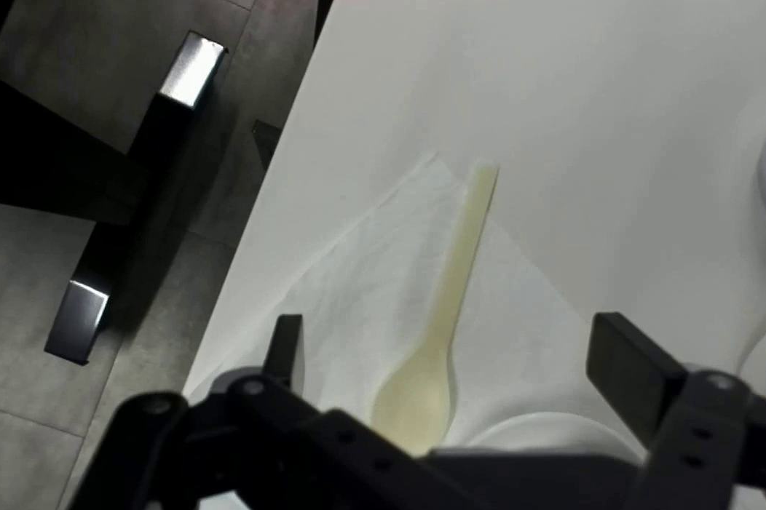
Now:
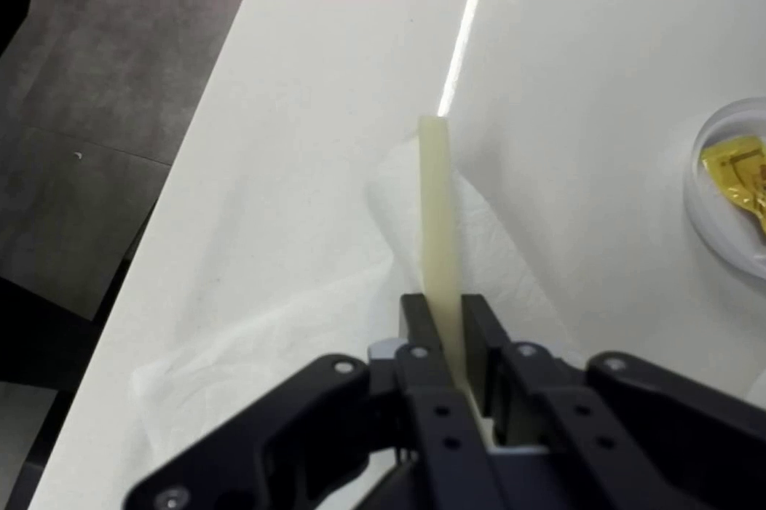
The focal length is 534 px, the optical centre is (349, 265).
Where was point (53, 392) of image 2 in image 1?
[90, 223]
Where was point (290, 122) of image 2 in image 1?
[416, 46]
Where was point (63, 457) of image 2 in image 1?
[220, 334]
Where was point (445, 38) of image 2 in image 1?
out of view
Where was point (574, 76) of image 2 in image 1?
[693, 20]
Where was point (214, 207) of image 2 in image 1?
[342, 128]
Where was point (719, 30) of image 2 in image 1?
out of view
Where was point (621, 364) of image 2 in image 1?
on the gripper
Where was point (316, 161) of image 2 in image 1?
[436, 89]
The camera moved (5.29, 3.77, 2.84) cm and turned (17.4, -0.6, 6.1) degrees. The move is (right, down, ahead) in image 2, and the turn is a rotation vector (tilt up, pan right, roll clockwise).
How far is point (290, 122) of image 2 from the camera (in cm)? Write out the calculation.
In image 1: (416, 46)
Lens distortion: small
Without the rotation = (416, 46) rotated by (-17.4, 0.6, -6.1) degrees = (403, 213)
Shift in x = 403 - 290 = 113 px
Pixels from centre = 403 - 349 = 54 px
Depth = (focal length * move right - pixels from centre * move ahead) / shift = (534 * 5.29 - 54 * 2.84) / 113 = (2824.86 - 153.36) / 113 = 2671.5 / 113 = 23.6 cm
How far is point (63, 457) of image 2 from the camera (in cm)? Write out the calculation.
In image 1: (220, 334)
Lens distortion: small
Without the rotation = (220, 334) rotated by (-17.4, 0.6, -6.1) degrees = (232, 526)
Shift in x = 232 - 63 = 169 px
Pixels from centre = 232 - 349 = -117 px
Depth = (focal length * move right - pixels from centre * move ahead) / shift = (534 * 5.29 - (-117) * 2.84) / 169 = (2824.86 - (-332.28)) / 169 = 3157.14 / 169 = 18.7 cm
